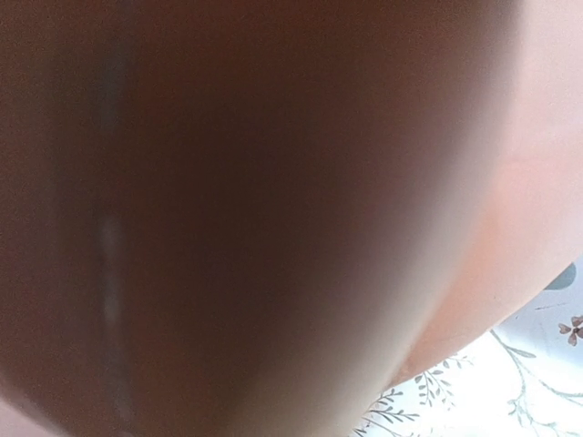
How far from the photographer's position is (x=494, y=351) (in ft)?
0.295

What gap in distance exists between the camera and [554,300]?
0.073 meters

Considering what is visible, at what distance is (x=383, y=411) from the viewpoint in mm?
132

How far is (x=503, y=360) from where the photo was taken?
3.41 inches

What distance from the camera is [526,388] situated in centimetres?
7.8

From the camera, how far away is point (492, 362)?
0.295 feet

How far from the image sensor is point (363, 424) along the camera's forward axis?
14.3cm

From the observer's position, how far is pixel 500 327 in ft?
0.289
